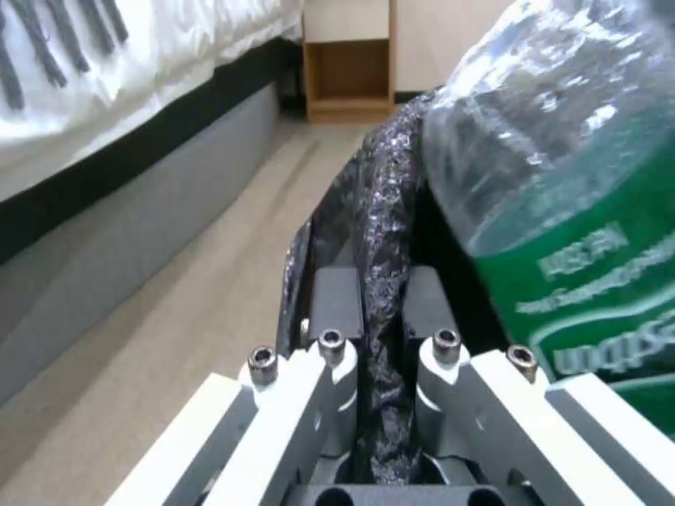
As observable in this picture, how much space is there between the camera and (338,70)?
5.901ft

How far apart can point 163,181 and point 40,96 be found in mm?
340

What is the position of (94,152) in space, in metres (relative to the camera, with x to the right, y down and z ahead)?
(-0.404, -0.131, 0.563)

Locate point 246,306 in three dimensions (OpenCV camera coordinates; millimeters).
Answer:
(-193, 75, 712)

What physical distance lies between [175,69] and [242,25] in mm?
359

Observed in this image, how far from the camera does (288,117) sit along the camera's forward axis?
69.91 inches

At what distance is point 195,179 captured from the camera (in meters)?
0.91

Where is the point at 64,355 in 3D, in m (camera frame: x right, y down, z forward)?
(-0.510, 0.135, 0.633)

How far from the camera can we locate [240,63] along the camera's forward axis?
1110mm

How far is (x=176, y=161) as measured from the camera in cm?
83.9

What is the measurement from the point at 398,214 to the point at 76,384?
2.250ft

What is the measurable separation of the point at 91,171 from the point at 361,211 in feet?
2.16

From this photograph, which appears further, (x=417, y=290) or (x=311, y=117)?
(x=311, y=117)

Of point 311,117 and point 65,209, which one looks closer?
point 65,209

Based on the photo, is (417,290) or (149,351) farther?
(149,351)

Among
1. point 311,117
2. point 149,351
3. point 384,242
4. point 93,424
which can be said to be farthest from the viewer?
point 311,117

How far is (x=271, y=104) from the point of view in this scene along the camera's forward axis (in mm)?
1471

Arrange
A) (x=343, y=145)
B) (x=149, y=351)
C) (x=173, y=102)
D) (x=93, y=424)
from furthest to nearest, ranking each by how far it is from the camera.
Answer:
(x=343, y=145)
(x=173, y=102)
(x=149, y=351)
(x=93, y=424)

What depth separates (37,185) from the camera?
506 mm

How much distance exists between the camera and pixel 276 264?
81.2 cm

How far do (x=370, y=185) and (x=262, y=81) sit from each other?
1.32 metres

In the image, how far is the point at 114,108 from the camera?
579 millimetres

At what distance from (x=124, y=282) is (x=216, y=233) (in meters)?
0.25
